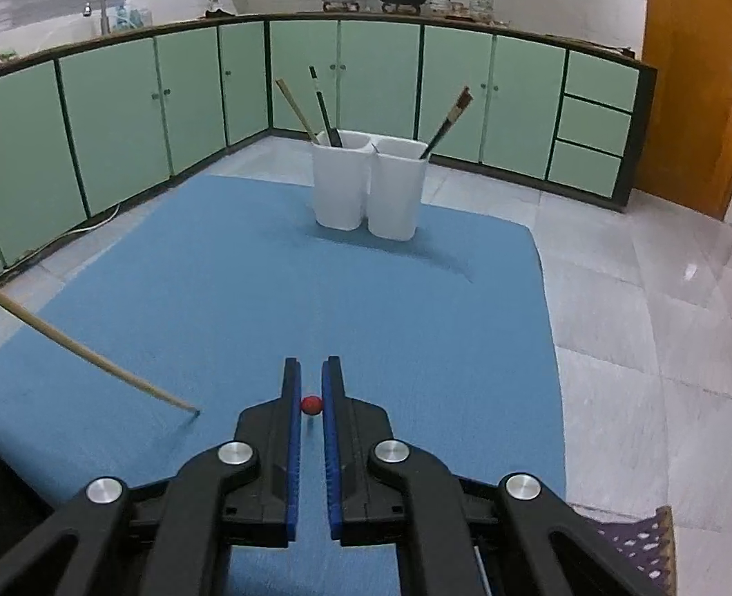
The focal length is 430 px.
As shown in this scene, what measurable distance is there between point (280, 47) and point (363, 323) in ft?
7.528

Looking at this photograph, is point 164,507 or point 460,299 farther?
point 460,299

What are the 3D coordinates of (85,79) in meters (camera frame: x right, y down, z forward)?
(-1.055, -0.827, 1.195)

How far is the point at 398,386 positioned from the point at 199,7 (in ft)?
9.246

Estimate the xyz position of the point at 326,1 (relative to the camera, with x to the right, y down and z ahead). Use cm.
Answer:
(-18.0, -173.8, 205.6)

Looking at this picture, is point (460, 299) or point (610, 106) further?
point (610, 106)

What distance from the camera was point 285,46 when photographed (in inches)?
83.24

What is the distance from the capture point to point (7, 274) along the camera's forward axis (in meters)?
1.173

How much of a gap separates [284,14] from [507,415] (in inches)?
96.11

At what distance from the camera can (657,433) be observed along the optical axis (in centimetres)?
90.7

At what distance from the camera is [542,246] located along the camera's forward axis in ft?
5.247

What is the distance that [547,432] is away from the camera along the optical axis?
0.343m

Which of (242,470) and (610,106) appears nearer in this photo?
(242,470)

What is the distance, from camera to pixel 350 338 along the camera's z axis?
0.424 metres

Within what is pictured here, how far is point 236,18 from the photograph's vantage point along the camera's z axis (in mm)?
1839

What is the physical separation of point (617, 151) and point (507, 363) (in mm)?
1920

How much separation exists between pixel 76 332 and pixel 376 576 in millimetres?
388

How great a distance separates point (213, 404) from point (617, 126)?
2131 mm

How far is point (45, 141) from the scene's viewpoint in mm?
1147

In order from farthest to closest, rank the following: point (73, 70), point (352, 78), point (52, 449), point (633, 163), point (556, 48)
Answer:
point (352, 78)
point (633, 163)
point (556, 48)
point (73, 70)
point (52, 449)

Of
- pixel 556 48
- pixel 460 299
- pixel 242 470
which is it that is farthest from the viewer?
pixel 556 48

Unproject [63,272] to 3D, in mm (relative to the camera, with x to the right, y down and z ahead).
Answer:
(-1089, -71, 1255)

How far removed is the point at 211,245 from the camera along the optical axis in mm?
539
